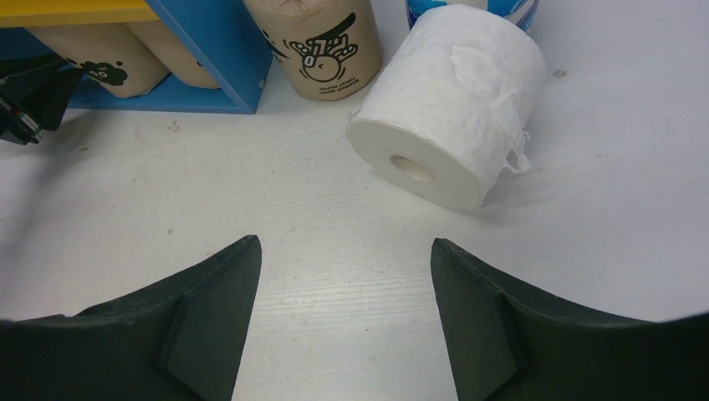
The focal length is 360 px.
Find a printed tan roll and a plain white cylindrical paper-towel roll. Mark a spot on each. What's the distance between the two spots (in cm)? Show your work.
Printed tan roll: at (321, 33), depth ≈ 28.9 cm
Plain white cylindrical paper-towel roll: at (439, 120), depth ≈ 21.4 cm
Offset across the image ≈ 11.5 cm
Depth offset = 28.9 - 21.4 = 7.5 cm
Total distance = √(offset across the image² + depth offset²) = √(11.5² + 7.5²) = 13.7 cm
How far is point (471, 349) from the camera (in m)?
0.10
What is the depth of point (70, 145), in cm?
44.1
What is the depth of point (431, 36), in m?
0.24
